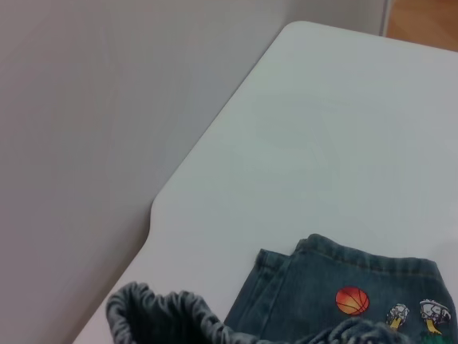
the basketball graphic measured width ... 0.028 m
